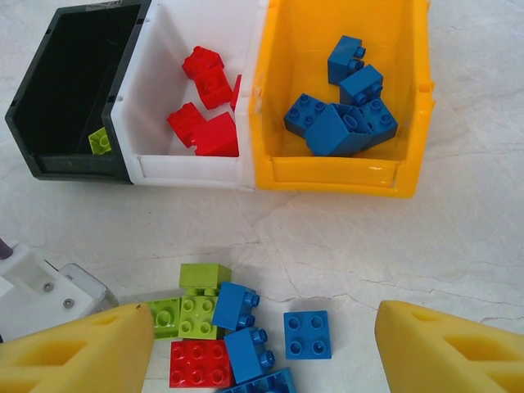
In the photo, the white bin @ (x=188, y=170) appears, relative to the orange bin @ (x=336, y=176), more to the left.
Seen from the camera, the offset of the orange bin @ (x=336, y=176) from the black bin @ (x=78, y=168) is 235 mm to the right, 13 mm down and 70 mm back.
